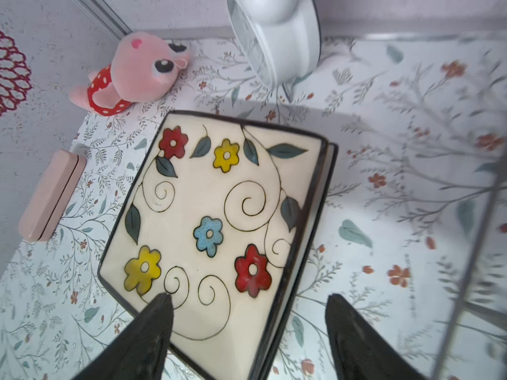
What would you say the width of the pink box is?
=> 7.1 cm
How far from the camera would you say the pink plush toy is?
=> 31.3 cm
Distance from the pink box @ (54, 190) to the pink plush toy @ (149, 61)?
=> 28.8 cm
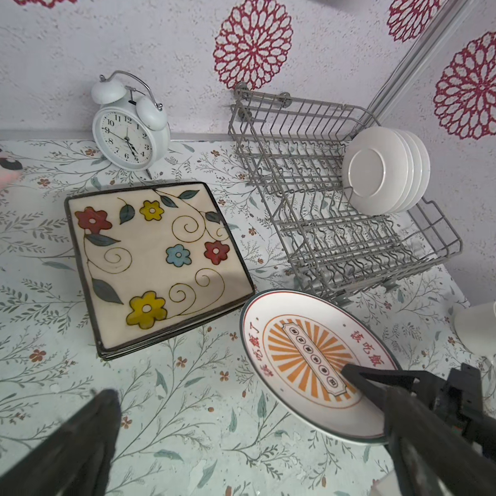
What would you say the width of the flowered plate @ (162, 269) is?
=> 20.8 cm
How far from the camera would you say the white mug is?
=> 55.1 cm
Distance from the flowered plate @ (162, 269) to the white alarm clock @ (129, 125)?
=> 22.4 cm
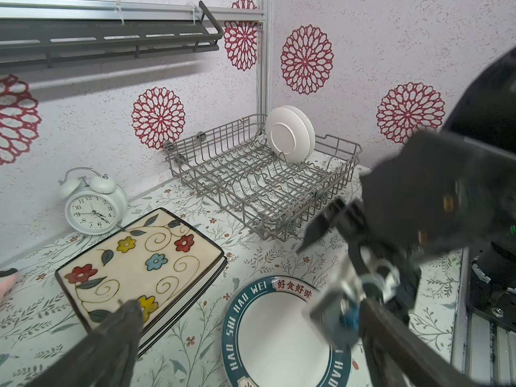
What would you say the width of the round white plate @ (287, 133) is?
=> 17.7 cm
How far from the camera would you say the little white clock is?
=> 49.1 cm
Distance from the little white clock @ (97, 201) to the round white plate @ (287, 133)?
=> 53.2 cm
